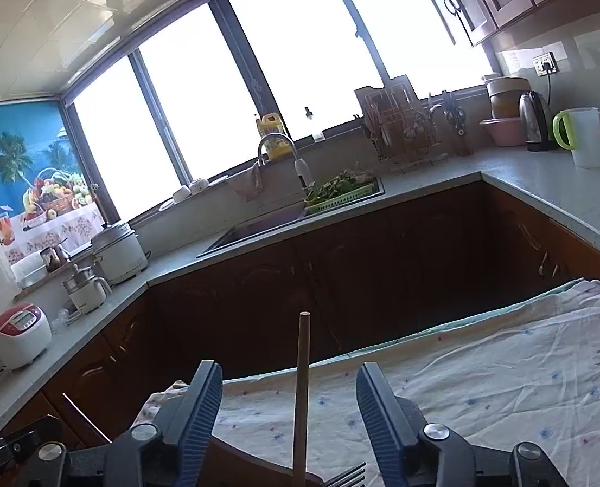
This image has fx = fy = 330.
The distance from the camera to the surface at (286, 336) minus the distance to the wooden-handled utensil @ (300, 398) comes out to 1.20 m.
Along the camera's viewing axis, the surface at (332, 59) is 1.62 m out.
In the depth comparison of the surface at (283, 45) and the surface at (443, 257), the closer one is the surface at (443, 257).
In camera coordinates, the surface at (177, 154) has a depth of 1.95 m.
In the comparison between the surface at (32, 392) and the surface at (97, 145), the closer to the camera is the surface at (32, 392).
